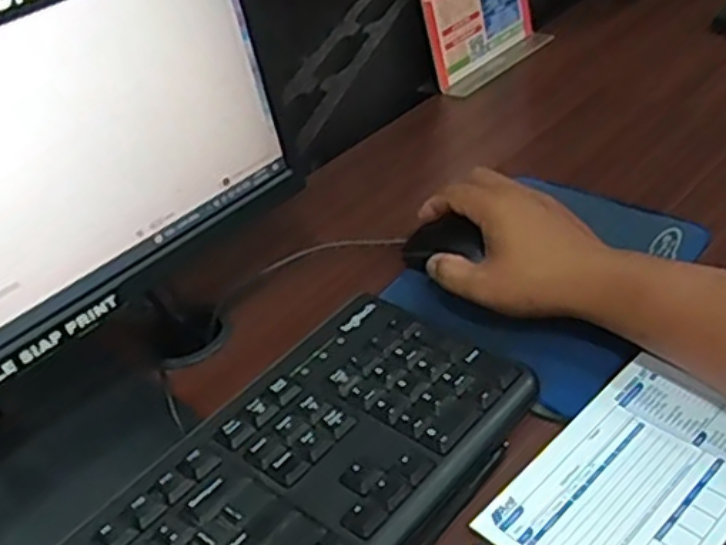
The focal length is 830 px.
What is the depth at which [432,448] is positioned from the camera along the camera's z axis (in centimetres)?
45.1

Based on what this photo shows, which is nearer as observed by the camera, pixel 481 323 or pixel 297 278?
pixel 481 323

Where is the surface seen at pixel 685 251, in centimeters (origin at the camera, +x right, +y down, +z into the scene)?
(23.1, -1.5, 57.5)

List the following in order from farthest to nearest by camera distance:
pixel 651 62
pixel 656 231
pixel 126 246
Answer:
pixel 651 62 → pixel 656 231 → pixel 126 246

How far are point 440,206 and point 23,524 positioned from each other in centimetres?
32.0

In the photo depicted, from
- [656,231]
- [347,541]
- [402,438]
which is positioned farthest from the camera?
[656,231]

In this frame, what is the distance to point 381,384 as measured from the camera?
1.624 ft

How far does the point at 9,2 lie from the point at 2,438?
24.8cm

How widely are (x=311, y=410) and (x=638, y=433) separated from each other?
0.622ft

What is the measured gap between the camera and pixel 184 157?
0.519 metres

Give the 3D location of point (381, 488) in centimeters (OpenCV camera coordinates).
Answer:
(1.0, 11.5, 43.7)

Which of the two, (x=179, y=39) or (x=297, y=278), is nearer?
(x=179, y=39)

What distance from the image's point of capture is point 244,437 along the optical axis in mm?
482

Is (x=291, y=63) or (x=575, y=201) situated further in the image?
(x=291, y=63)

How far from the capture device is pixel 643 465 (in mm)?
440

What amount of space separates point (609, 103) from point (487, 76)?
12.8 cm

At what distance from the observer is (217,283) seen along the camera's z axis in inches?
24.85

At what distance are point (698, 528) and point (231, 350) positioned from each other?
1.073ft

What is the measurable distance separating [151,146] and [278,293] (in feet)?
0.508

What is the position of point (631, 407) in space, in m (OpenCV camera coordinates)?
(0.157, 0.079, 0.468)

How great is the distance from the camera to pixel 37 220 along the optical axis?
0.470m

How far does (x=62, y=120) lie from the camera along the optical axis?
1.534 feet

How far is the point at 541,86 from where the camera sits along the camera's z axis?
33.88 inches
